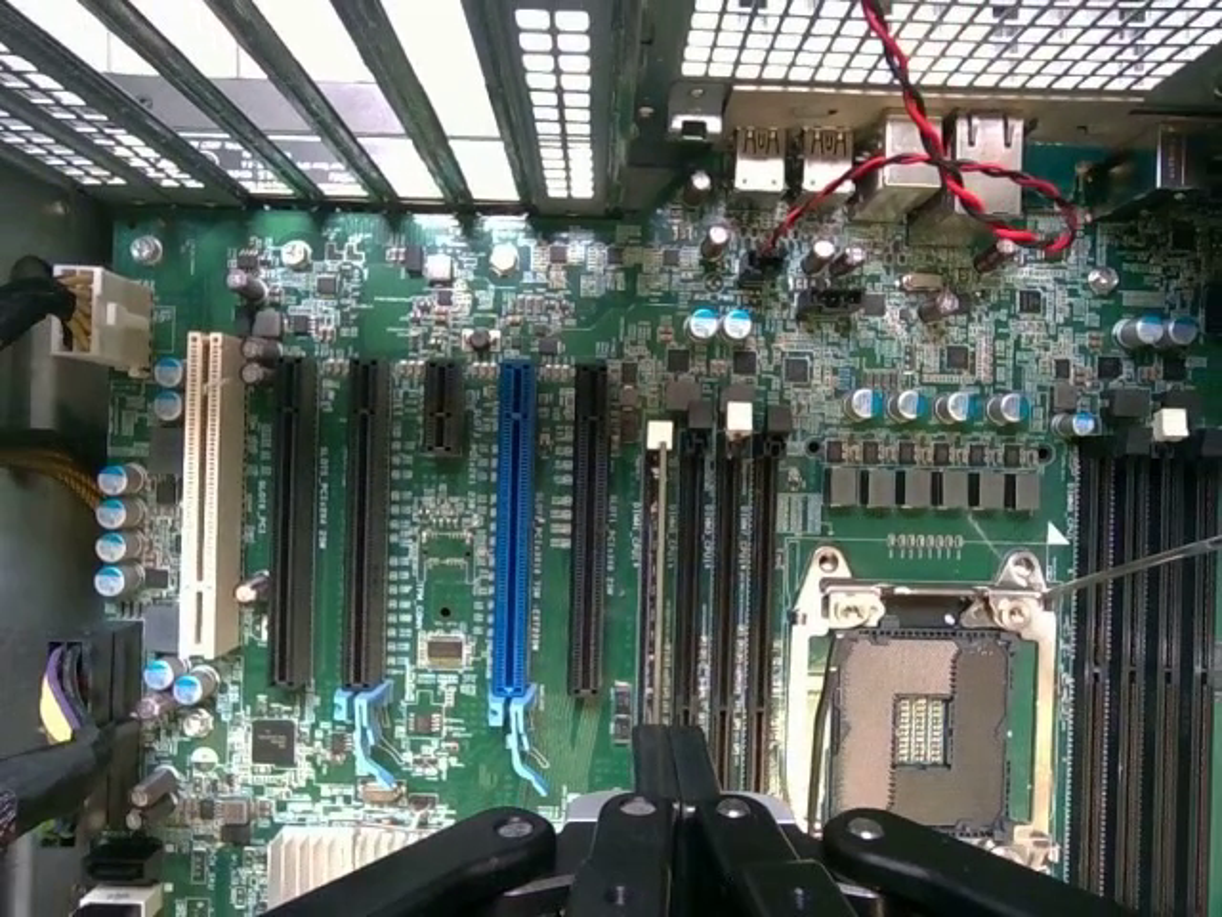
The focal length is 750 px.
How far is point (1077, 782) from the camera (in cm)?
21.2
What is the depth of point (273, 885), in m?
0.203
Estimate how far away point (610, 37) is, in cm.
12.4
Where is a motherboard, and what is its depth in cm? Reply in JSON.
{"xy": [506, 491], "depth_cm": 20.1}
